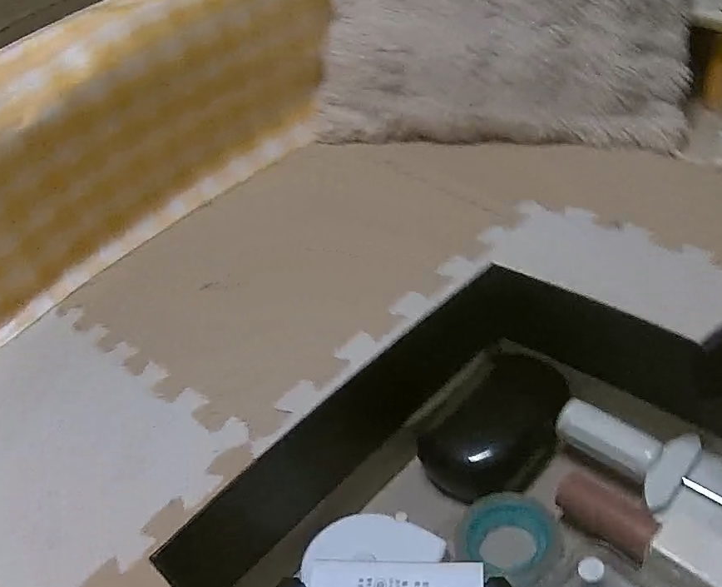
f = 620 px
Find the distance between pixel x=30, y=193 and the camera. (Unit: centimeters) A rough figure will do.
45 centimeters

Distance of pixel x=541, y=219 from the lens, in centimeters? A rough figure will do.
45 centimeters

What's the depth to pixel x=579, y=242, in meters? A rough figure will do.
0.42 meters

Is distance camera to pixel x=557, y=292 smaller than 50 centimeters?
yes

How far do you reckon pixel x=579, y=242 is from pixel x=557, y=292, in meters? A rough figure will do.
0.17 meters

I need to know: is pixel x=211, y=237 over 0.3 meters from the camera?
yes

